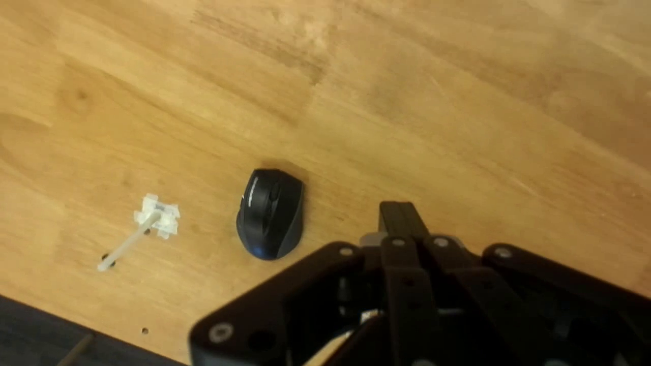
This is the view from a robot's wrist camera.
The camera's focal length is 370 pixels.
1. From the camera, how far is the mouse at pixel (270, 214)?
Somewhere near 37.8 cm.
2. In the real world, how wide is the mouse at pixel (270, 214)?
My estimate is 6.7 cm.
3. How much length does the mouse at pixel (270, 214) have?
About 10.1 cm.
